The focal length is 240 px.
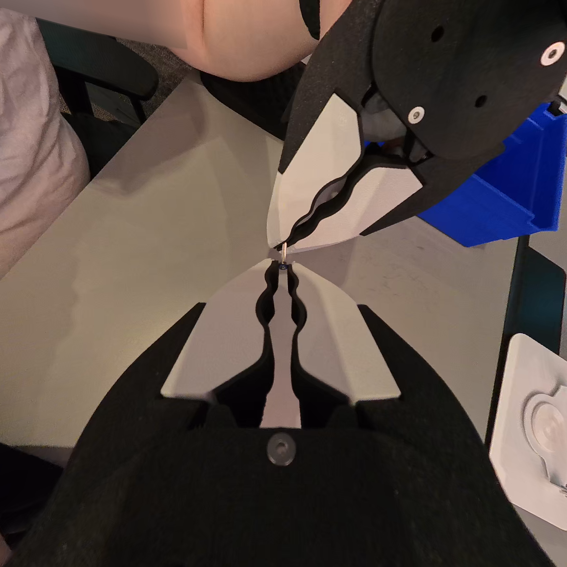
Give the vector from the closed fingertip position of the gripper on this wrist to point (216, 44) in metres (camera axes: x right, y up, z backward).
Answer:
(-0.072, 0.248, -0.114)

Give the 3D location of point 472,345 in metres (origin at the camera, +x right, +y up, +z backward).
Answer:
(0.275, -0.091, -0.345)

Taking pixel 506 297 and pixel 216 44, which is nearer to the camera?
pixel 216 44

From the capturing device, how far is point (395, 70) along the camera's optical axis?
0.088m

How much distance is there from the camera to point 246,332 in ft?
0.265

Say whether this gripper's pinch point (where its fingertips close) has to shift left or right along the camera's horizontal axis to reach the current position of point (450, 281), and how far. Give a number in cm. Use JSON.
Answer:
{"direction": "right", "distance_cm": 25.3}

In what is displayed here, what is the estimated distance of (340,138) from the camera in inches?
4.27

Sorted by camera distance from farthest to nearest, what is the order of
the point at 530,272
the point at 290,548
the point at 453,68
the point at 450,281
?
the point at 530,272
the point at 450,281
the point at 453,68
the point at 290,548

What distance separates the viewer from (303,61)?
36.5 centimetres

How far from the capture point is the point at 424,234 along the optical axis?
365 mm

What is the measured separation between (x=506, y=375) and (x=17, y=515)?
1.807 feet

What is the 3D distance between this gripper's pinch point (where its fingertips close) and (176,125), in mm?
276

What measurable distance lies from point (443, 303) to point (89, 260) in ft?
1.468

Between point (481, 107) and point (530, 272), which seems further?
point (530, 272)

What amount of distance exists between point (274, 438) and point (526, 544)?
46 mm

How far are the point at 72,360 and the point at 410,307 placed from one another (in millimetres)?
392

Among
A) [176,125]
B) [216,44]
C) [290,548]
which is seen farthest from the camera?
[176,125]

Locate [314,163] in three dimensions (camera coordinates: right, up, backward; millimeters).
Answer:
(15, 59, -117)

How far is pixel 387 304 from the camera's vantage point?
323mm

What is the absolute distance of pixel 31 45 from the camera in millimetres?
235

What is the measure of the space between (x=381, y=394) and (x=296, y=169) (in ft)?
0.346

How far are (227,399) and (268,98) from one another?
0.378 metres

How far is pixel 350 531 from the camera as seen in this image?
3.9 centimetres

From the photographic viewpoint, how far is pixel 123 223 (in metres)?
0.259

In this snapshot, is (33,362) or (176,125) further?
(176,125)

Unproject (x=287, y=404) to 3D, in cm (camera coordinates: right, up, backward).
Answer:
(0.4, -13.5, -26.4)

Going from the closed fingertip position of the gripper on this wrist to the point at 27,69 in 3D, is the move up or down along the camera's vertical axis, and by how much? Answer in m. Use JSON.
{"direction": "up", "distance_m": 0.201}
